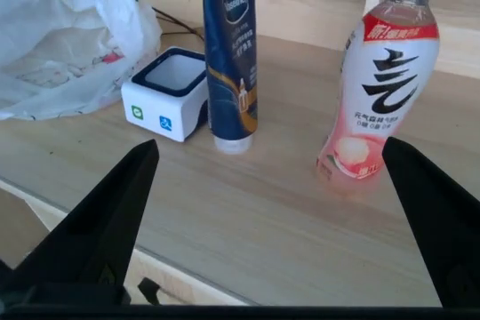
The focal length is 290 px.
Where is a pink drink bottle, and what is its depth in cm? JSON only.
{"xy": [379, 98], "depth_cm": 20.7}
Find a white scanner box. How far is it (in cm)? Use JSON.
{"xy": [167, 108], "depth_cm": 34.0}
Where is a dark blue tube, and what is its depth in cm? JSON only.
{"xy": [233, 76], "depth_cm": 27.4}
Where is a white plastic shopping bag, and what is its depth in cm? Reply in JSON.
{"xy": [52, 53], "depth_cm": 54.3}
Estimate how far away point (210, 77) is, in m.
0.273
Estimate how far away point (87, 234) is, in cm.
7.4
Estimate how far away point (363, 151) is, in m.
0.249
